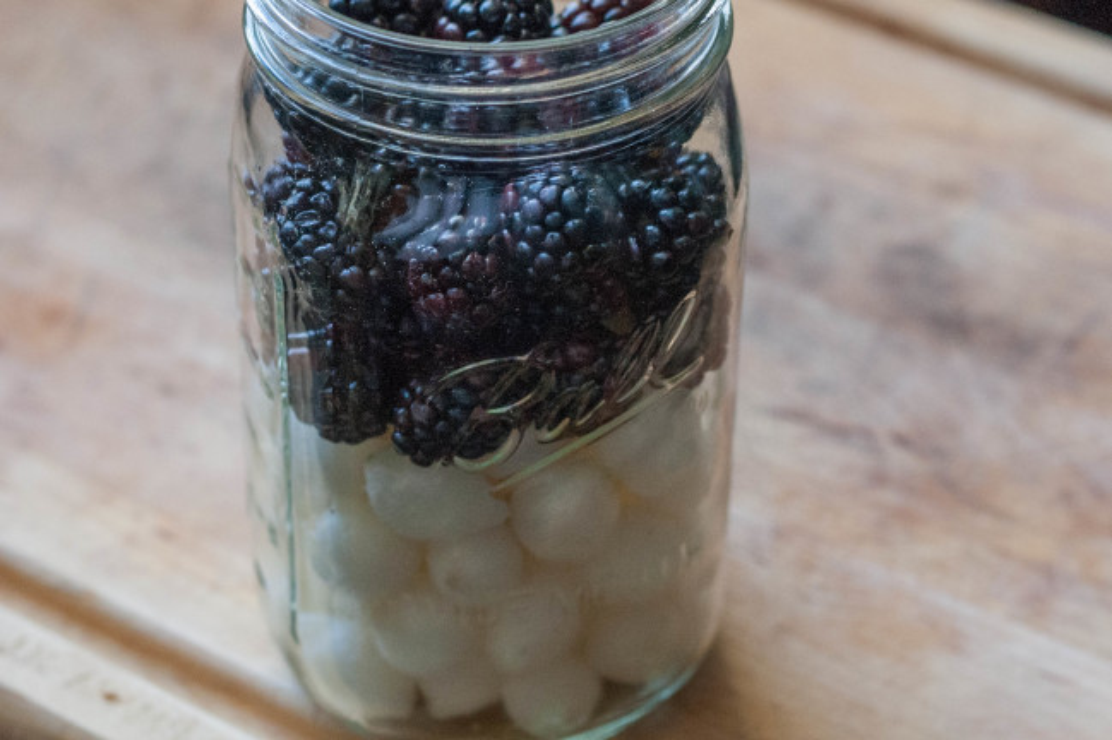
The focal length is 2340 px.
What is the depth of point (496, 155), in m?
0.424
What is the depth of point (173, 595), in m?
0.528
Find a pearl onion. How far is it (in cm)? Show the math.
Pixel: (430, 499)
Edge pixels: (367, 482), (504, 519)
Span in pixels = sqrt((504 - 367)^2 + (519 - 482)^2) = 142 px
Real span ≈ 2.7 cm
Depth = focal length * real span / span in pixels = 2340 * 2.7 / 142 = 44.5 cm
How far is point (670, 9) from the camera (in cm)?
42.2
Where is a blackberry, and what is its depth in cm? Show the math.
Pixel: (453, 264)
Edge pixels: (436, 172), (468, 352)
Span in pixels = sqrt((468 - 436)^2 + (352 - 172)^2) = 183 px
Real span ≈ 3.3 cm
Depth = focal length * real span / span in pixels = 2340 * 3.3 / 183 = 42.2 cm
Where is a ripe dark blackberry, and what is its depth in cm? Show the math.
Pixel: (564, 245)
Edge pixels: (547, 168), (585, 326)
Span in pixels = sqrt((585 - 547)^2 + (326 - 168)^2) = 163 px
Real span ≈ 2.9 cm
Depth = focal length * real span / span in pixels = 2340 * 2.9 / 163 = 41.6 cm
